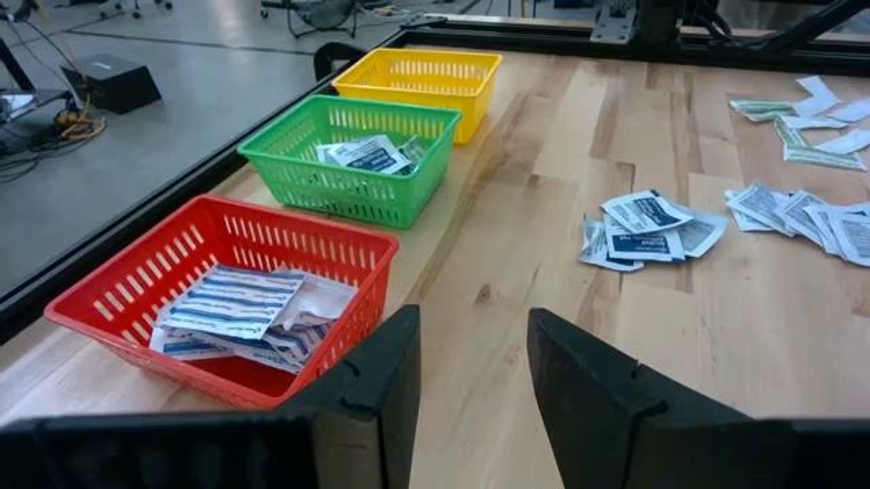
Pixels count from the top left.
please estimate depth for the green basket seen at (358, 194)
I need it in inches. 13.0
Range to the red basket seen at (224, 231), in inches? 11.8
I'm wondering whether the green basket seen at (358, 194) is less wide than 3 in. no
